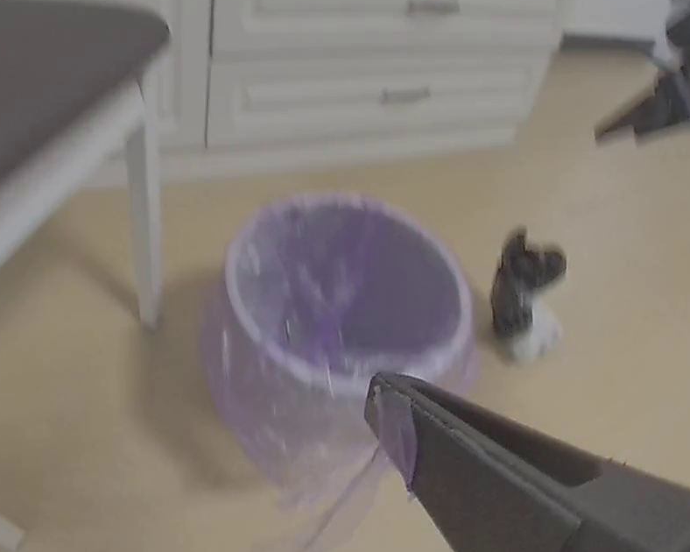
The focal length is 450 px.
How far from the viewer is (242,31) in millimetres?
625

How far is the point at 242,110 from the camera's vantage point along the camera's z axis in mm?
746

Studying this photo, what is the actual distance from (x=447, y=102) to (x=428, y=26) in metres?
0.205

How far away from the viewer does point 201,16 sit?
577 mm

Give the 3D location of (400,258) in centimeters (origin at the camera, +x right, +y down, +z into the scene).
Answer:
(6.0, -1.8, 51.8)

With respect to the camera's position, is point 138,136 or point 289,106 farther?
point 289,106

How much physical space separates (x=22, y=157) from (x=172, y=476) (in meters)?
0.428

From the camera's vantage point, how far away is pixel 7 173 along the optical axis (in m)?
0.171

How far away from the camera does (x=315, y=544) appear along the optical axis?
49.9 cm

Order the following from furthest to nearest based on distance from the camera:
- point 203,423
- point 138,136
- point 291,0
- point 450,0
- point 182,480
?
point 450,0, point 291,0, point 203,423, point 182,480, point 138,136

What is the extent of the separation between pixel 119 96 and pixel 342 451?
37.4cm

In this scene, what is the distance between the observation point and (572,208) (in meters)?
1.056

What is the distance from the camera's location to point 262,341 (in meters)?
0.372

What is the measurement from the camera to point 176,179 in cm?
80.2

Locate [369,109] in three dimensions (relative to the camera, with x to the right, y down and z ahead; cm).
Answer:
(5.9, -31.4, 87.4)

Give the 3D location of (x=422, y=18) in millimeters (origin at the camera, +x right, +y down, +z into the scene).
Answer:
(166, -437, 760)

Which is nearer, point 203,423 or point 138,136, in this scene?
point 138,136

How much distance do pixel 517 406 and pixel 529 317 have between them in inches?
4.83

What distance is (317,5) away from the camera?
65.0 cm

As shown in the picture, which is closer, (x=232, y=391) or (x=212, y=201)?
(x=232, y=391)

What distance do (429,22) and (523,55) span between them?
0.300m

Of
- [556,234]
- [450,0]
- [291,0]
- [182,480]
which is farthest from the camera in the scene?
[556,234]

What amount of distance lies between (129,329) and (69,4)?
1.439ft
